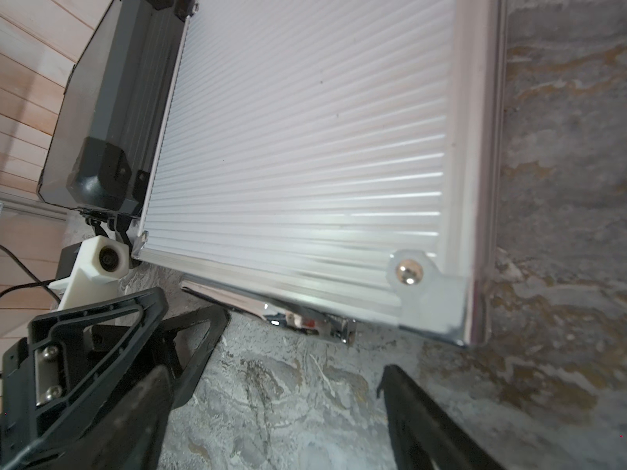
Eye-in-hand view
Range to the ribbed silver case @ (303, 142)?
10.8 centimeters

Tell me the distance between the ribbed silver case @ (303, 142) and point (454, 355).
10.5 centimeters

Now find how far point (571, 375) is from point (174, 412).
26.3 centimeters

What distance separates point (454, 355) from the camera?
12.1 centimeters

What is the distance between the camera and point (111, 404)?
14.8 centimeters

